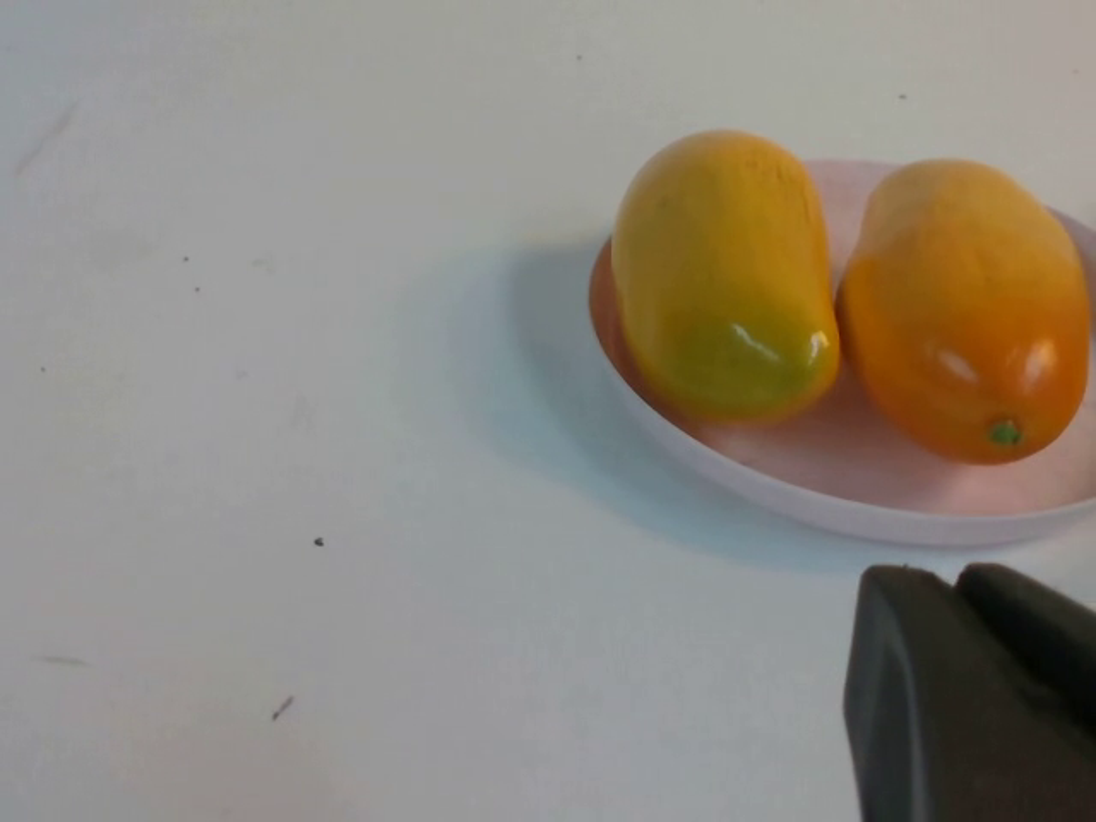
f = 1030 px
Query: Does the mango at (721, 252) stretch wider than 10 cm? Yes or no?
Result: No
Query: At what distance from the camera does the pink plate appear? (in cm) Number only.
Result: 29.4
